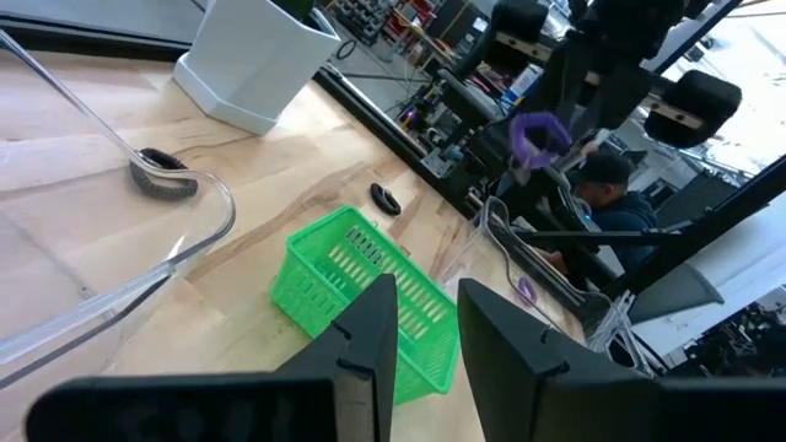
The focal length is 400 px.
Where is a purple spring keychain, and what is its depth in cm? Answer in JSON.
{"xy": [536, 158], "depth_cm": 28.5}
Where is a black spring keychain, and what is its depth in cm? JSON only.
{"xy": [162, 192], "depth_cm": 29.9}
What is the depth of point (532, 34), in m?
0.316
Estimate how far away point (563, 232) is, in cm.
80.6
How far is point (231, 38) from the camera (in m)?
0.382
